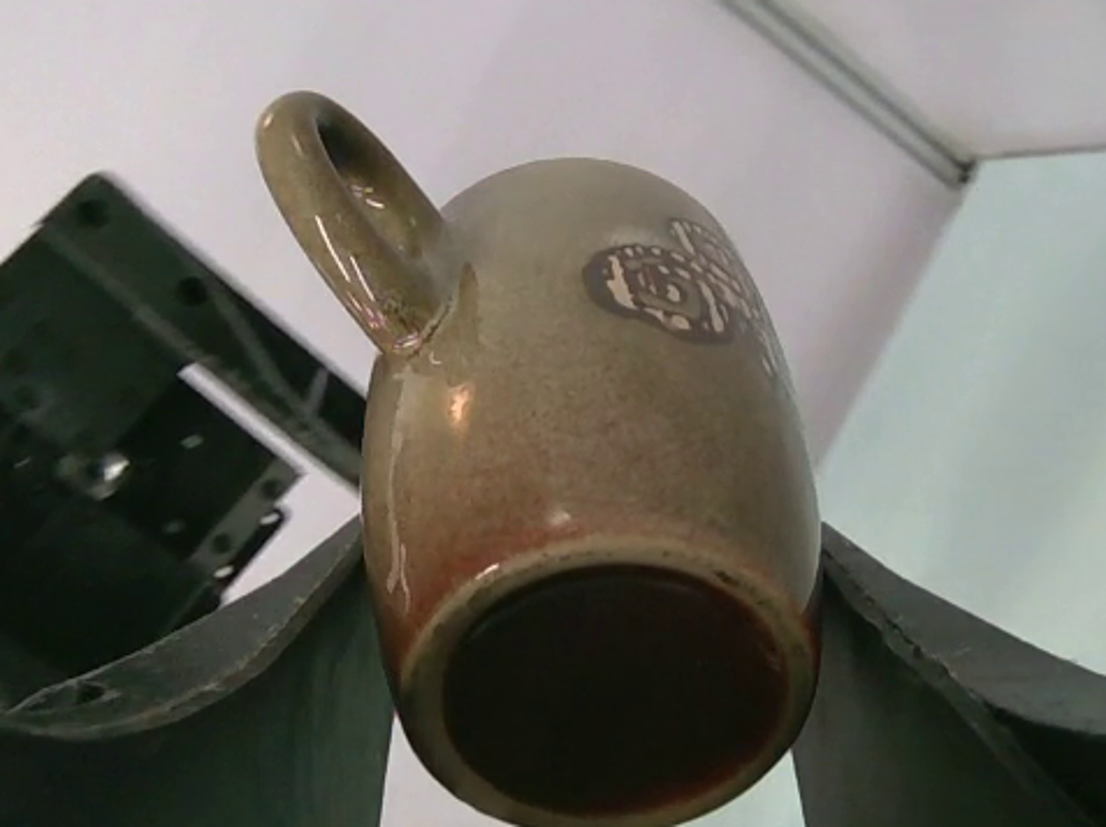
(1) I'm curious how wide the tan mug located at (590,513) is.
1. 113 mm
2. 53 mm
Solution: 2.
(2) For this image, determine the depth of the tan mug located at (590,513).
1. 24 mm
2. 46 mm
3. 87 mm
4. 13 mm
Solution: 3.
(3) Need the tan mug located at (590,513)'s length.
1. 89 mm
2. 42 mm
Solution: 1.
